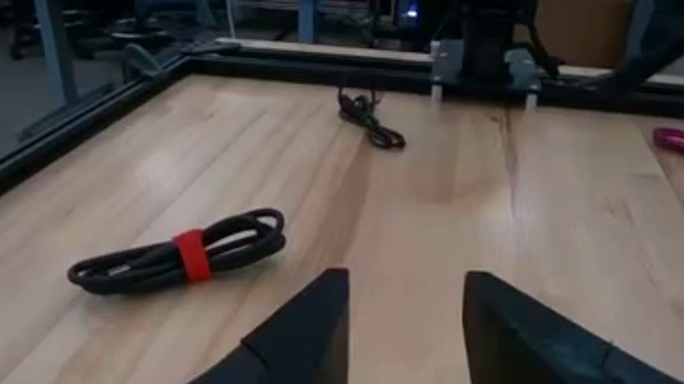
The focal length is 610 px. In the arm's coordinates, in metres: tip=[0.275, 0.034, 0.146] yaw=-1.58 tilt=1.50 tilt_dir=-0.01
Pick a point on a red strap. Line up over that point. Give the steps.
Red strap: at (191, 243)
Where the gripper would land: below the picture
Offset right in the picture ≈ -0.109 m
Offset up in the picture ≈ 0.228 m
Picture right, in the arm's axes = (cos(yaw), sin(yaw)) = (cos(-1.58), sin(-1.58)) = (-0.009, -1.000)
Picture up, in the arm's axes = (-sin(yaw), cos(yaw)) = (1.000, -0.009)
Move = offset right × picture right + offset up × picture up = -0.109 × (-0.009, -1.000) + 0.228 × (1.000, -0.009) = (0.229, 0.107) m
New position = tip + move = (0.275, 0.034) + (0.229, 0.107) = (0.504, 0.141) m
Distance to move = √(0.229² + 0.107²) = 0.253 m
Lined up to begin with (within 0.02 m)? 0.253 ≥ 0.02, so no
